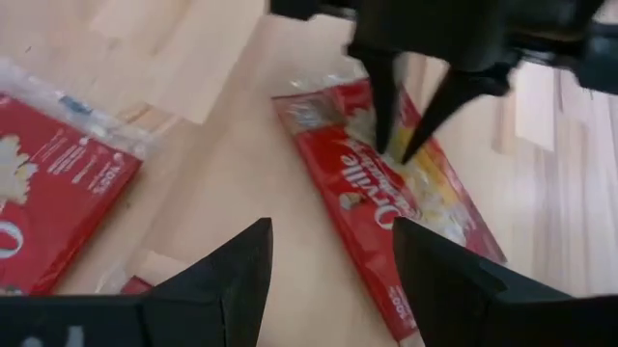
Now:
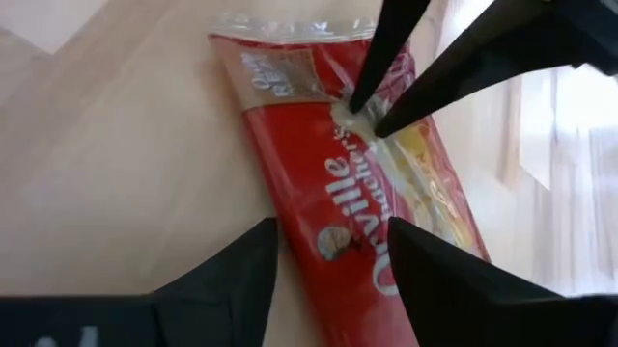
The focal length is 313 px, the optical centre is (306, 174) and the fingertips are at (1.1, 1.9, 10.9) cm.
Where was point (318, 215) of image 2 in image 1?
[338, 187]
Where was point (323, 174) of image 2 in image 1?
[340, 164]
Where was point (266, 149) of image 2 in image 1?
[309, 156]
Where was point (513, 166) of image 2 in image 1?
[509, 138]
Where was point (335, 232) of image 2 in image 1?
[350, 195]
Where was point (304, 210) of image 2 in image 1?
[330, 185]
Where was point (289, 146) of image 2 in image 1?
[321, 152]
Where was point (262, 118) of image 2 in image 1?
[303, 137]
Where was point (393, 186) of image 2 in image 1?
[389, 168]
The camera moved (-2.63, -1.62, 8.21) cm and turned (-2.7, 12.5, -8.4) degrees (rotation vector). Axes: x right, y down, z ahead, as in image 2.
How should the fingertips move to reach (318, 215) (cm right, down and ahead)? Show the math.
In image 1: (338, 187)
Lens distortion: small
With the camera's turn undone = (338, 187) rotated by (2.7, -12.5, 8.4) degrees = (269, 172)
Parallax in x = 269 - 318 = -49 px
Pixels from centre = 269 - 306 = -37 px
Depth = (focal length * move right - pixels from centre * move ahead) / parallax = (313 * (-2.63) - (-37) * 8.21) / (-49) = (-823.19 - (-303.77)) / (-49) = -519.42 / (-49) = 10.6 cm
Right of the camera = (x - centre x) * depth / focal length = (318 - 306) * 10.6 / 313 = 0.4 cm
Down from the camera = (y - centre y) * depth / focal length = (215 - 174) * 10.6 / 313 = 1.4 cm
From the fingertips = (right, down, depth) - fingertips = (0.4, 1.4, 10.6) - (1.1, 1.9, 10.9) = (-0.7, -0.5, -0.3) cm
Between the fingers? yes
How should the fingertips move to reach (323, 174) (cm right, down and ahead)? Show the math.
In image 1: (340, 164)
Lens distortion: small
With the camera's turn undone = (340, 164) rotated by (2.7, -12.5, 8.4) degrees = (274, 149)
Parallax in x = 274 - 323 = -49 px
Pixels from centre = 274 - 306 = -32 px
Depth = (focal length * move right - pixels from centre * move ahead) / parallax = (313 * (-2.63) - (-32) * 8.21) / (-49) = (-823.19 - (-262.72)) / (-49) = -560.47 / (-49) = 11.4 cm
Right of the camera = (x - centre x) * depth / focal length = (323 - 306) * 11.4 / 313 = 0.6 cm
Down from the camera = (y - centre y) * depth / focal length = (174 - 174) * 11.4 / 313 = 0.0 cm
From the fingertips = (right, down, depth) - fingertips = (0.6, 0.0, 11.4) - (1.1, 1.9, 10.9) = (-0.5, -1.9, 0.5) cm
Between the fingers? maybe
